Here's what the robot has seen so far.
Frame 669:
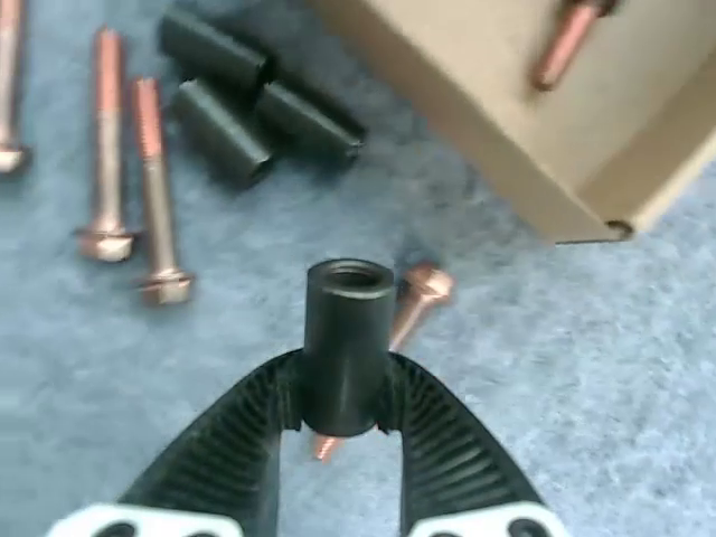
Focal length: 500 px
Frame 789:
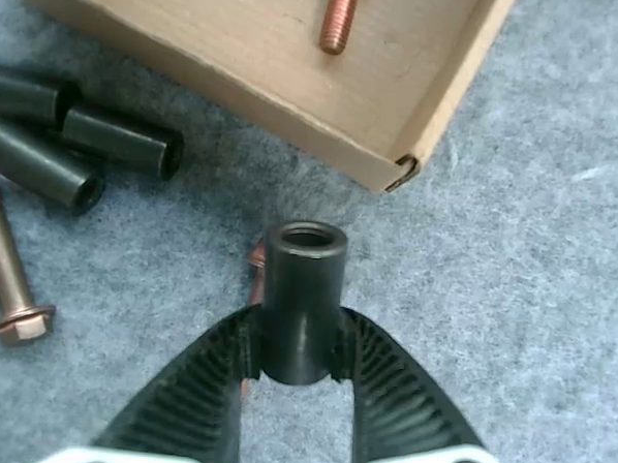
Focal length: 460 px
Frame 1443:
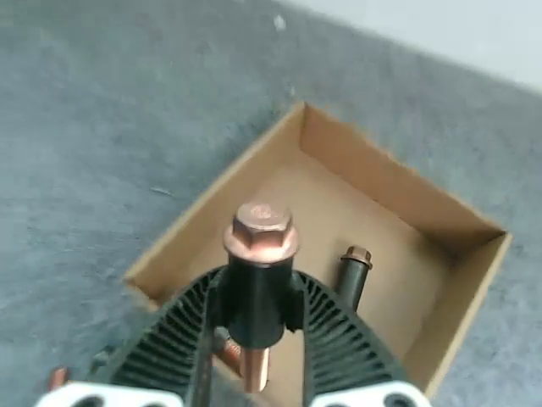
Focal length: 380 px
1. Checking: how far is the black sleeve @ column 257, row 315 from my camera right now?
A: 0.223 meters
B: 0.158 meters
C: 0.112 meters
C
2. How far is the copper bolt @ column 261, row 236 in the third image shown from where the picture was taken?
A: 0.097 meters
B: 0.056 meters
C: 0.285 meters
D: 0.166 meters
A
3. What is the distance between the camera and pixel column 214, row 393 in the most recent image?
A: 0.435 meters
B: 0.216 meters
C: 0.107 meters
B
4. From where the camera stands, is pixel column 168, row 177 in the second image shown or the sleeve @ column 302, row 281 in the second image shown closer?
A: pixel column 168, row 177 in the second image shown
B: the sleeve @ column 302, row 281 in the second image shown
B
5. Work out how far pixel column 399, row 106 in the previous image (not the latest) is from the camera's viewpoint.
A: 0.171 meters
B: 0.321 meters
A
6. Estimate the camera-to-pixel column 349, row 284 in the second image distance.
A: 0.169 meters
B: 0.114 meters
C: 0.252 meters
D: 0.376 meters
A
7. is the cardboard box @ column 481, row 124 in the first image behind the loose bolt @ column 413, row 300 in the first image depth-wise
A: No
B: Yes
A
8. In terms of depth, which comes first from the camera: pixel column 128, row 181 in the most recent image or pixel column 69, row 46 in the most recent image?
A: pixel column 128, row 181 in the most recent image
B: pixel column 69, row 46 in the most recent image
A
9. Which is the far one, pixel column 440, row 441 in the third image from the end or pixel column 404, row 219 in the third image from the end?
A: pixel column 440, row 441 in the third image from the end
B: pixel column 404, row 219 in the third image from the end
B
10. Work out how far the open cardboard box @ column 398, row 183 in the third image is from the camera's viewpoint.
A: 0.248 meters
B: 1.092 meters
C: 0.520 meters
A
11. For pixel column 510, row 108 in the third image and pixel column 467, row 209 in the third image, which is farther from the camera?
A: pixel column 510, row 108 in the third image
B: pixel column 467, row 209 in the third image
A
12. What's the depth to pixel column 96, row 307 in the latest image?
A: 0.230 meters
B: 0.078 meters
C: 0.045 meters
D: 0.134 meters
A
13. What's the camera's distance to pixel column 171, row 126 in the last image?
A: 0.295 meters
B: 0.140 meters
A
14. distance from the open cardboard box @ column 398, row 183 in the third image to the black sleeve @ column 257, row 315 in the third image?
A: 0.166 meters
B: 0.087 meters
A
